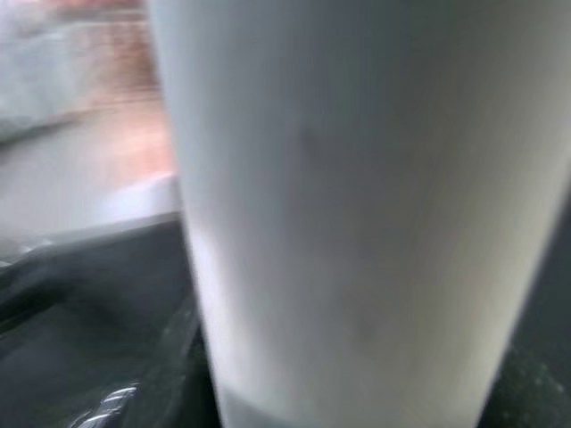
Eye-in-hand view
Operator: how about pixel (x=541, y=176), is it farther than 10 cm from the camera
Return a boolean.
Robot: false
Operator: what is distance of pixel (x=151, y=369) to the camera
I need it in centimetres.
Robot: That's 6.3 cm.
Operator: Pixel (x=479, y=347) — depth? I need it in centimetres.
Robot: Looks like 6.1 cm.
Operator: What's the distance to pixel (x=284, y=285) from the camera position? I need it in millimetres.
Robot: Estimated at 54 mm.
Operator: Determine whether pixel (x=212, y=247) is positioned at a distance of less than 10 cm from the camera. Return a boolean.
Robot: true
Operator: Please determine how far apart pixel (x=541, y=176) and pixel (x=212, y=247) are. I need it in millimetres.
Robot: Close to 48 mm.
